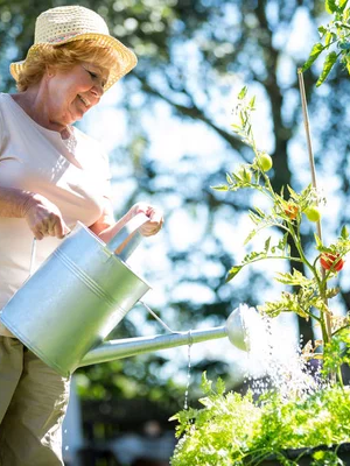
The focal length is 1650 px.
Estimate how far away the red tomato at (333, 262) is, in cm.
366.2
